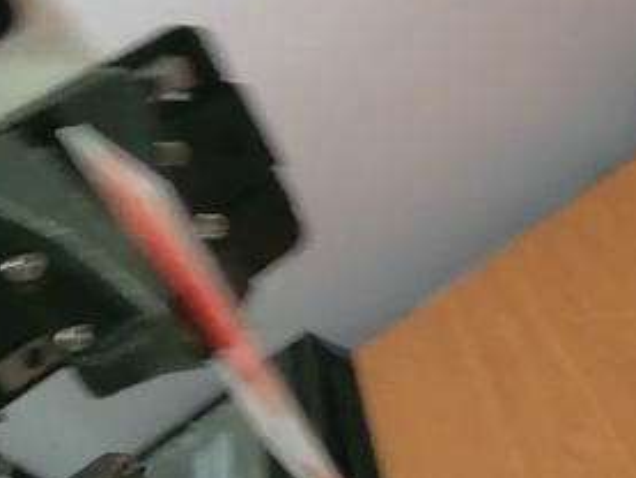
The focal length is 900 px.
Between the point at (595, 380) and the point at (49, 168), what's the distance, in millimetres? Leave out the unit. 424
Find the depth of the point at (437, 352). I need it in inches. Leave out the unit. 25.8
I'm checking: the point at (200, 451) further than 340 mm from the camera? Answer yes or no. Yes.
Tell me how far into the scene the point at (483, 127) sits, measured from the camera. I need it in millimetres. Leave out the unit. 714
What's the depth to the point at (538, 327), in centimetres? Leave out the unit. 60.3
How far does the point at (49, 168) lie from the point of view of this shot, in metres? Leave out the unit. 0.197
